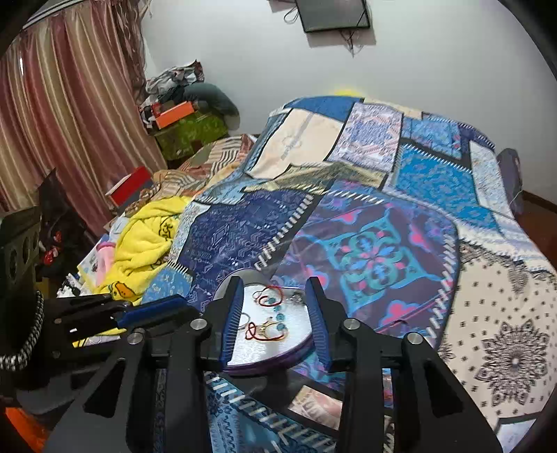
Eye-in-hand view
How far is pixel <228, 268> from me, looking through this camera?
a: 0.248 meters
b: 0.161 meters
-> a: 0.248 meters
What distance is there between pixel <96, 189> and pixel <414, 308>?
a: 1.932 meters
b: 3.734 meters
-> a: 1.932 meters
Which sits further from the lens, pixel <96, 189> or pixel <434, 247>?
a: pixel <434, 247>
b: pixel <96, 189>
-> b: pixel <96, 189>
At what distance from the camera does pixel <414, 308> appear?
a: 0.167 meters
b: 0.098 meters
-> a: 0.167 meters
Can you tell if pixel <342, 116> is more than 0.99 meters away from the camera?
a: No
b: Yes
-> a: No
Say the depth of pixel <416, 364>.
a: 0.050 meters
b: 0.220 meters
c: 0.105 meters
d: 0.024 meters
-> a: 0.050 meters
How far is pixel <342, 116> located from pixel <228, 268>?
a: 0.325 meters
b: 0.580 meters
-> b: 0.580 meters
